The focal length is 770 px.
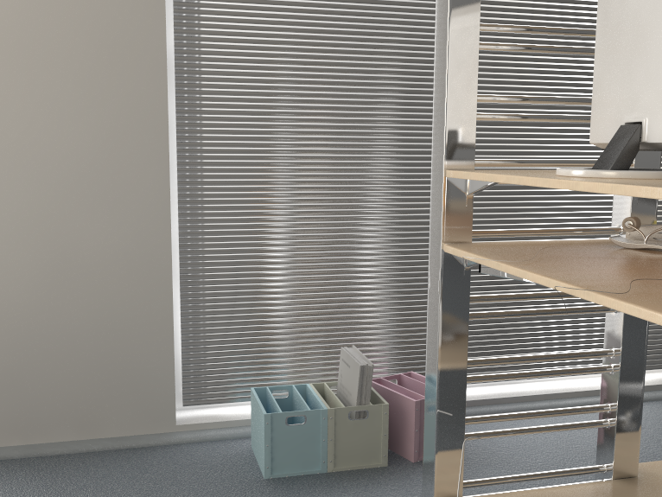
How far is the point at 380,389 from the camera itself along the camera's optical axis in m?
2.40

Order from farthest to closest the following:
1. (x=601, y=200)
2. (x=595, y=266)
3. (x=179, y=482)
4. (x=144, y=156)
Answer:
(x=601, y=200) > (x=144, y=156) > (x=179, y=482) > (x=595, y=266)

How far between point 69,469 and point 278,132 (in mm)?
1201

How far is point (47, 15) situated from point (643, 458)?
2.19 meters

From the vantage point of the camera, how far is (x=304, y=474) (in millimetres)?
2193

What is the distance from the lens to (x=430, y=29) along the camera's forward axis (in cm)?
255

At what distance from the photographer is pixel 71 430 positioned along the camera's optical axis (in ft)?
7.73

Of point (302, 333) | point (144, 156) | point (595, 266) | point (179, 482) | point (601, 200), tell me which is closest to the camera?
point (595, 266)

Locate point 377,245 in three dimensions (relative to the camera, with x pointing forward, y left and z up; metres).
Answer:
(2.61, -0.16, 0.01)

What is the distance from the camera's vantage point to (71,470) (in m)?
2.21

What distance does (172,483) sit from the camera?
213 centimetres

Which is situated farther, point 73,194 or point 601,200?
point 601,200

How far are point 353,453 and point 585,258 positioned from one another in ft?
3.50

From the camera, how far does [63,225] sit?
7.46 feet

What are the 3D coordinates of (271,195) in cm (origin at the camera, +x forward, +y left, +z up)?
(249, 19, 17)

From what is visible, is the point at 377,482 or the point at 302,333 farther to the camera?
the point at 302,333

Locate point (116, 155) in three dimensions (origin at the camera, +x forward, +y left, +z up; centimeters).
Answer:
(229, 64, 28)

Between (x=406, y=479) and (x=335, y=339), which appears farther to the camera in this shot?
(x=335, y=339)

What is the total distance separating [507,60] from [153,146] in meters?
1.23

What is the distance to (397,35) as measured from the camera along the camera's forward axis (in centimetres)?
253

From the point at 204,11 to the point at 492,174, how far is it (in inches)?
51.8

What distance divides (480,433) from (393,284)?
925 millimetres

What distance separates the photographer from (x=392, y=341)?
8.75 ft
